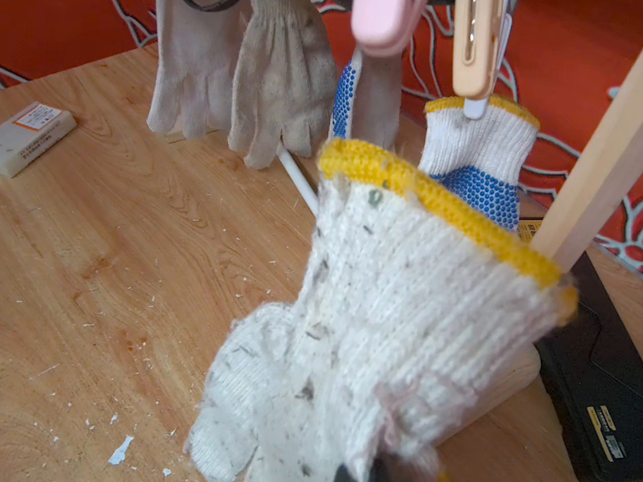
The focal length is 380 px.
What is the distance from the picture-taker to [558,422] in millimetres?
300

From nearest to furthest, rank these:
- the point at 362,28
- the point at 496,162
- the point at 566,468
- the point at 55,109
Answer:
the point at 362,28 → the point at 496,162 → the point at 566,468 → the point at 55,109

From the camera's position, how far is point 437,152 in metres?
0.186

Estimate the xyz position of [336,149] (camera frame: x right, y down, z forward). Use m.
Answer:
(0.005, -0.024, 0.109)

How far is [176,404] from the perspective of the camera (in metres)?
0.311

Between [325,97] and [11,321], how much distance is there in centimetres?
34.3

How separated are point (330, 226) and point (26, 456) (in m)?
0.313

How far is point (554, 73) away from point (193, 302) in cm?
44.3

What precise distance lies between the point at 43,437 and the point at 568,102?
1.864ft

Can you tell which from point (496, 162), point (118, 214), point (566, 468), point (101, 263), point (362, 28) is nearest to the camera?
point (362, 28)

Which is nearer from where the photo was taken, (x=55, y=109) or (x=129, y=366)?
(x=129, y=366)

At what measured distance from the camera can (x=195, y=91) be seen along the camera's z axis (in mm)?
377

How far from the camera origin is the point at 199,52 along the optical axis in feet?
1.164

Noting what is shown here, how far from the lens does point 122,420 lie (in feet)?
0.996

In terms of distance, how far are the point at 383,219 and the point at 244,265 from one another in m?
0.306

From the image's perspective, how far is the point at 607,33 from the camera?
1.180 feet

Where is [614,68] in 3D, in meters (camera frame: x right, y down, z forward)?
(0.296, -0.163, 0.365)

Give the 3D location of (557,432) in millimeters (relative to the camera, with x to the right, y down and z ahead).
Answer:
(200, 151, 294)

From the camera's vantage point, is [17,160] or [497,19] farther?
[17,160]

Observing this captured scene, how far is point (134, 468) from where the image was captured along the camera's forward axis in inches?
11.17

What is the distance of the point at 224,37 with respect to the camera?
35.9cm

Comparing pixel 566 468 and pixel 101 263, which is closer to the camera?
pixel 566 468
